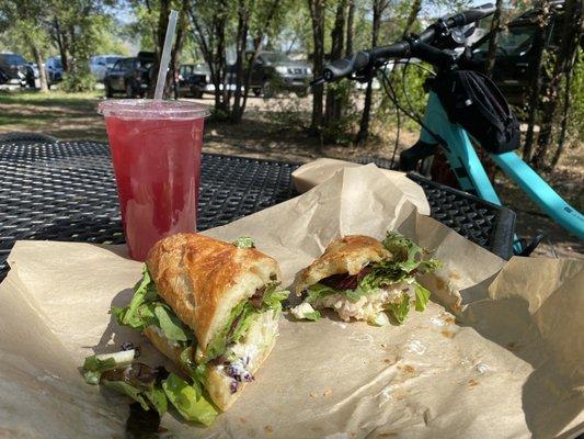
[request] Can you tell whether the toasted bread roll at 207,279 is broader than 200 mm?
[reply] no
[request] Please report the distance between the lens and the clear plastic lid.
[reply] approximately 707 mm
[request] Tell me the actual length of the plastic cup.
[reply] approximately 137 mm
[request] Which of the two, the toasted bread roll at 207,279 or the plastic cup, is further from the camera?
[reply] the plastic cup
